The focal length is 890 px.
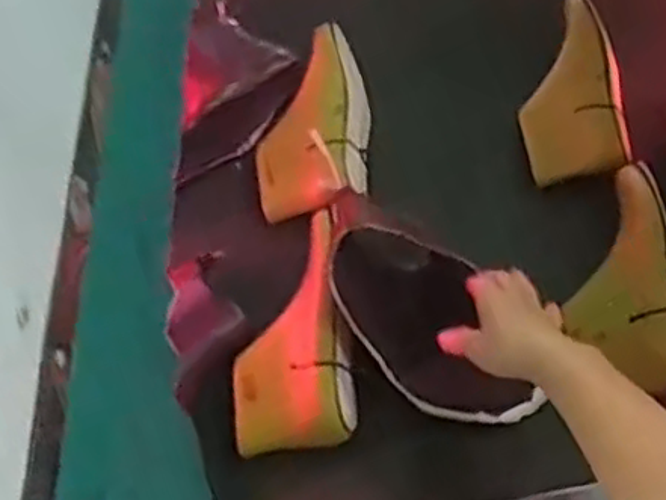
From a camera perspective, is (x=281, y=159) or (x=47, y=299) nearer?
(x=47, y=299)

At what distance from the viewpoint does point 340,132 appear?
0.943 metres

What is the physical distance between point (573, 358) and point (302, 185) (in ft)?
1.368

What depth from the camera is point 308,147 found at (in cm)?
91.3

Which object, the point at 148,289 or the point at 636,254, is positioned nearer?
the point at 148,289

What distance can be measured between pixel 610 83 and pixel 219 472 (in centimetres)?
55.9

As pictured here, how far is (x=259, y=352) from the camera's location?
81.4 cm

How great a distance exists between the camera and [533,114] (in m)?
0.915

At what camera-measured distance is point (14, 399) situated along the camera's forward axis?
0.482 metres

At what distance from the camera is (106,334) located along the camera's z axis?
59.2cm

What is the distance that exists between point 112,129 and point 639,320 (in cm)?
44.6

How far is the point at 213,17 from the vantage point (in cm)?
112.4

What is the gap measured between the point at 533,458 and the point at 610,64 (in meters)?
0.438

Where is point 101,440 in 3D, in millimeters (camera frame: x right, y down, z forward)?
(-134, 114, 556)

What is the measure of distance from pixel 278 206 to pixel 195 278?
0.383 feet

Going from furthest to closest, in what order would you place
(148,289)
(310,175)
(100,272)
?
(310,175)
(148,289)
(100,272)

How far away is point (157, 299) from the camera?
0.687m

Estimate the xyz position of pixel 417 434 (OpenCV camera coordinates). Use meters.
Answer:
(0.075, 0.163, 0.778)

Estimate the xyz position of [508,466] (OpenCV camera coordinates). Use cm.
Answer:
(14.8, 18.3, 73.2)

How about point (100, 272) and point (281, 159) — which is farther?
point (281, 159)

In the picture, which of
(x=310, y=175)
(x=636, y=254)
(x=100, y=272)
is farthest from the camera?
(x=310, y=175)

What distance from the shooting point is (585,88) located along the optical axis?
35.33 inches

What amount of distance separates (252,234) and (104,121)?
28.9cm
